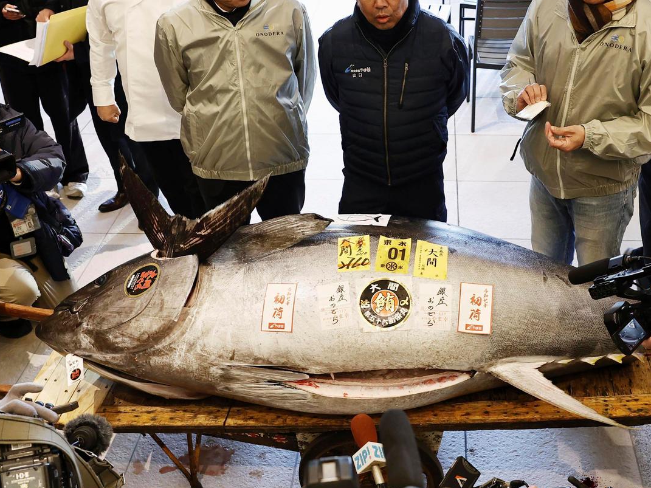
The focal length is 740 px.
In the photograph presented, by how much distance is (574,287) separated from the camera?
2338 mm

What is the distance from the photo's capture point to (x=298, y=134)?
9.75ft

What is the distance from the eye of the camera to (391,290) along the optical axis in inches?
88.6

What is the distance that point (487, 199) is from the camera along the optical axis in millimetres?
4101

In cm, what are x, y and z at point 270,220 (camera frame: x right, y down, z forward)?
(-18, -8, 248)

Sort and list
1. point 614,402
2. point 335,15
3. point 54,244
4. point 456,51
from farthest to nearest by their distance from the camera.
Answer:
point 335,15 > point 54,244 > point 456,51 > point 614,402

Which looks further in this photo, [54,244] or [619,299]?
[54,244]

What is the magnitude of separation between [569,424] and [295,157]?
146 centimetres

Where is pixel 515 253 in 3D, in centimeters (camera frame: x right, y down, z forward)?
(63, 3, 240)

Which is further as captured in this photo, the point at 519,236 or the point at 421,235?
the point at 519,236

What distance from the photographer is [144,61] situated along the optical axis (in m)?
3.29

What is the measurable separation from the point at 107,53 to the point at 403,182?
61.8 inches

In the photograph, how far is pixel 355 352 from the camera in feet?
7.29

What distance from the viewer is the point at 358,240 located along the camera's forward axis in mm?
2345

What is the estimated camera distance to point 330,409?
2.24 m

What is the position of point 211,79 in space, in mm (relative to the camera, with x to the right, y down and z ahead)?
(-424, -619, 2819)

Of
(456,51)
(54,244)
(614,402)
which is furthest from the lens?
(54,244)

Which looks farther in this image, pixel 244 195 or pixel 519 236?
pixel 519 236

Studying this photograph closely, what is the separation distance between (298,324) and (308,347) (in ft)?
0.25

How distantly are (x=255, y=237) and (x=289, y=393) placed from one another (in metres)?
0.53

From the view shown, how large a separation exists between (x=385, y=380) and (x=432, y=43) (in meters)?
1.20

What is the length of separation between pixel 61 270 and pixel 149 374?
1.32 meters

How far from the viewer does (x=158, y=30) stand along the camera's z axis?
2832mm
